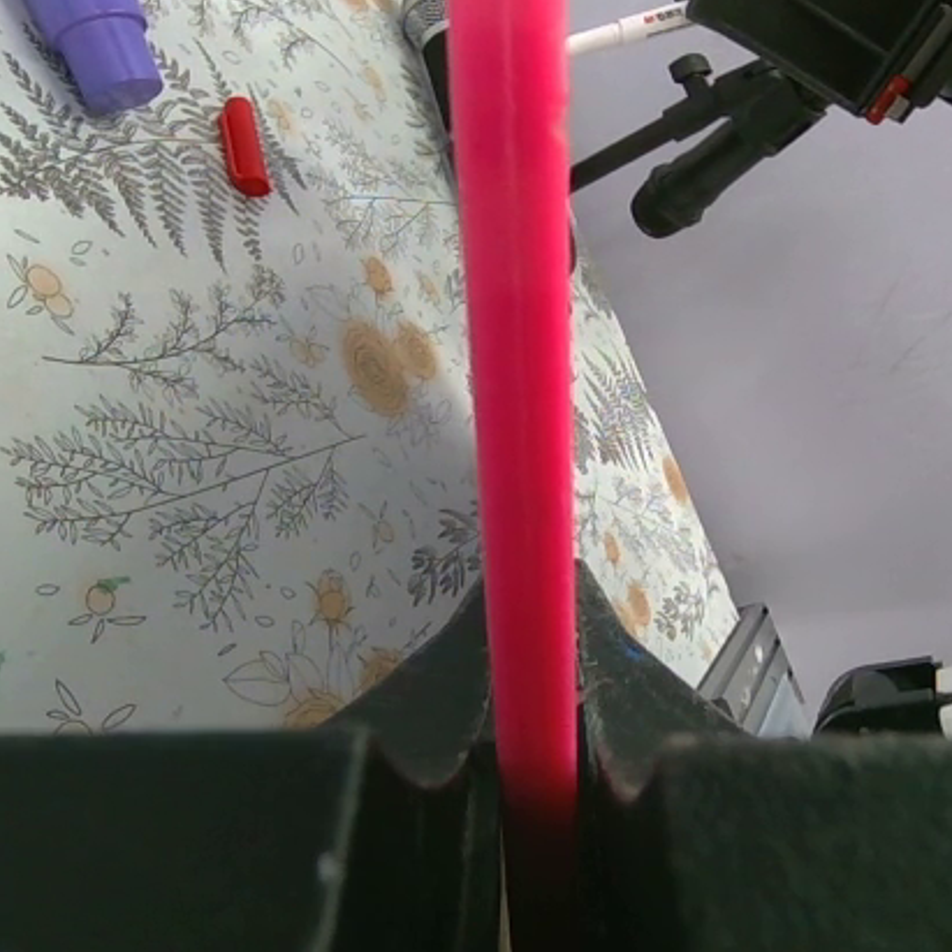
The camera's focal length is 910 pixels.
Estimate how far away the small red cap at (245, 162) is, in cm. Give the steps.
Actual size ≈ 4.1 cm
Edge pixels: (231, 98), (253, 198)
Size in pixels = √((253 − 231)² + (198 − 98)²) = 102 px
Depth = focal length × actual size / size in pixels = 910 × 4.1 / 102 = 36.6 cm
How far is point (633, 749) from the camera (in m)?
0.073
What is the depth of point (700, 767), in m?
0.039
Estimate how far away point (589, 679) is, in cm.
9.3
